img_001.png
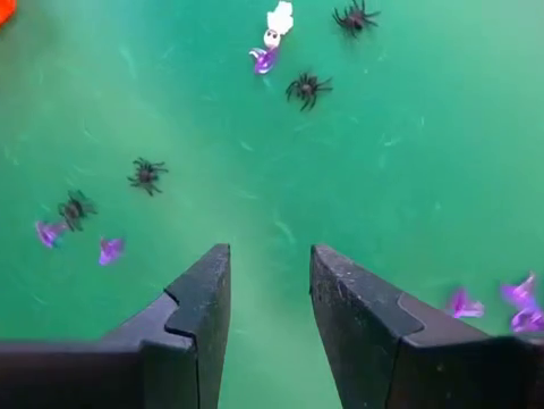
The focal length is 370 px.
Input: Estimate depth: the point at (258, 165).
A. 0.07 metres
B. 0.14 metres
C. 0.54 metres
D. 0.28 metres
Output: D
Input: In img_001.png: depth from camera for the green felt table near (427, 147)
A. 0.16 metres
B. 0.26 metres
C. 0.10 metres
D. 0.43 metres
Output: B
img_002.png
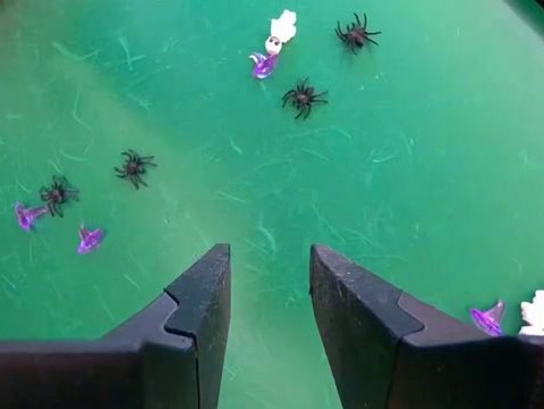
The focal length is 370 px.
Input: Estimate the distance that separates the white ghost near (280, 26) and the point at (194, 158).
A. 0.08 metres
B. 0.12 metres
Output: B
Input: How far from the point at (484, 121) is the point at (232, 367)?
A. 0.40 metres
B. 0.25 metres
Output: B
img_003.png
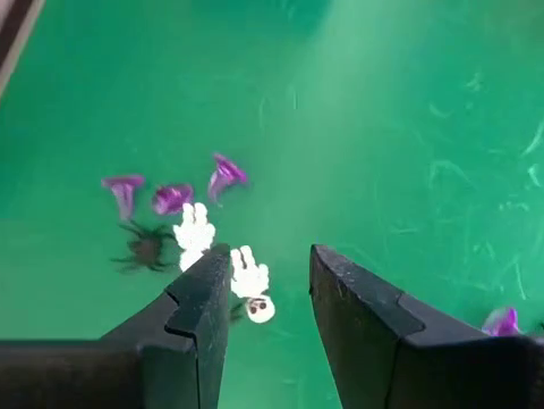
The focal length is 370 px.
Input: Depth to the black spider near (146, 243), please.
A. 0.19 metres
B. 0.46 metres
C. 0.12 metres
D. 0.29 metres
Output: A
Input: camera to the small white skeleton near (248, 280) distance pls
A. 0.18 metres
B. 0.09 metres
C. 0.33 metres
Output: A
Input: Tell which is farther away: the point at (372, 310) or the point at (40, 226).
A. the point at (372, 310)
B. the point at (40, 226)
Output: B
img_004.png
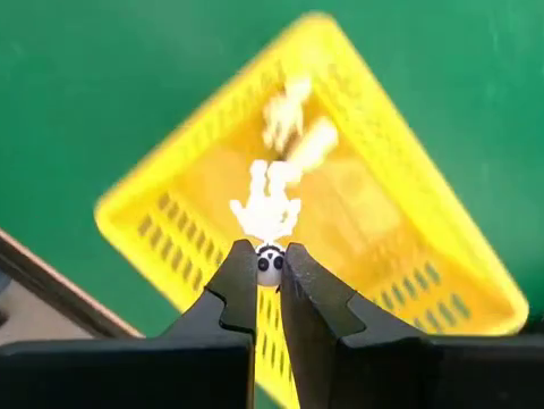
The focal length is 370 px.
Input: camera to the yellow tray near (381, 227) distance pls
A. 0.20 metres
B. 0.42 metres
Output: A
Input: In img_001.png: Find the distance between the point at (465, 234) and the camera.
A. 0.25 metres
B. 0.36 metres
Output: A
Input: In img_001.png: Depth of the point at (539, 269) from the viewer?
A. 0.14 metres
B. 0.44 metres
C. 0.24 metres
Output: C
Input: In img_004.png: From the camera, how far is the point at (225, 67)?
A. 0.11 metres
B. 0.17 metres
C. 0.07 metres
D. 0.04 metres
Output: B
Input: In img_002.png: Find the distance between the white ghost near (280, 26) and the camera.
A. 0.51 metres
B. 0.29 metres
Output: B
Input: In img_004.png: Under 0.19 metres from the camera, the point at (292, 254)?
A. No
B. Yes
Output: B
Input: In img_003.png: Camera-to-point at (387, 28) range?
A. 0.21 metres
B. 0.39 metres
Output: A
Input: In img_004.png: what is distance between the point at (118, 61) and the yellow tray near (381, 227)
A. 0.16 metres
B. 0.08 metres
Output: A
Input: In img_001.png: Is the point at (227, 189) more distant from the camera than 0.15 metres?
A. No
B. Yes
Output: B
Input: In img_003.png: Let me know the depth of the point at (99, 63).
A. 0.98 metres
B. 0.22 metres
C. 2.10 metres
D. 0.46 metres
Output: B
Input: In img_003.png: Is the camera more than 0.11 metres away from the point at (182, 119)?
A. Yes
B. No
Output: A
